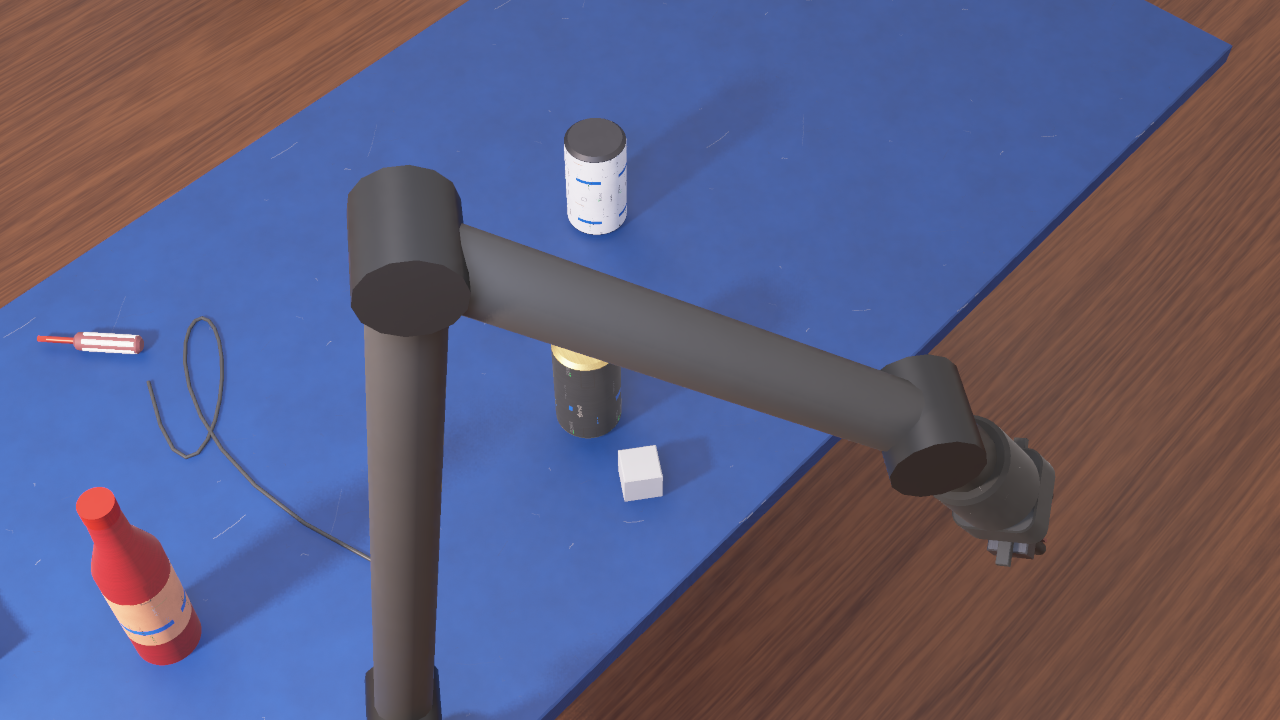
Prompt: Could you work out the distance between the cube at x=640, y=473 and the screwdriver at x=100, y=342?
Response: 0.58 m.

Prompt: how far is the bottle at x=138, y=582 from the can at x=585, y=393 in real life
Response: 0.44 m.

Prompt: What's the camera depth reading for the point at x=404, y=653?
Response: 1.06 m.

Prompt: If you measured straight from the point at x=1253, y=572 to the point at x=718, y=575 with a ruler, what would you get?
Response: 0.78 m.

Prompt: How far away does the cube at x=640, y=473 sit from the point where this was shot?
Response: 1.43 m.

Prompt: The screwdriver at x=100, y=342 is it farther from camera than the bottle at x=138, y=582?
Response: Yep.

